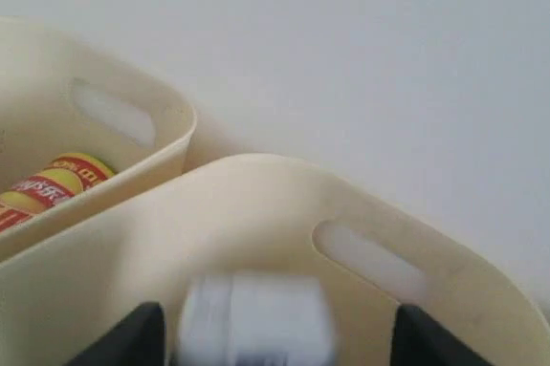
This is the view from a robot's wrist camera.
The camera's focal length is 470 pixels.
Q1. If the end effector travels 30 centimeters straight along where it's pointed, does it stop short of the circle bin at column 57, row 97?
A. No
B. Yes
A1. A.

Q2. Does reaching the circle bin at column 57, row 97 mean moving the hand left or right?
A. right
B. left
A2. B.

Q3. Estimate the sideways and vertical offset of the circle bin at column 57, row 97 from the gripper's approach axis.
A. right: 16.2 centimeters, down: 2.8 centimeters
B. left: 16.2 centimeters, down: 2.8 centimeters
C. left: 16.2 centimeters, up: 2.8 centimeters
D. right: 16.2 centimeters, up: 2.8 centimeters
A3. C.

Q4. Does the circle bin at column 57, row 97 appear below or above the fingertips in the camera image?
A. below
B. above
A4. B.

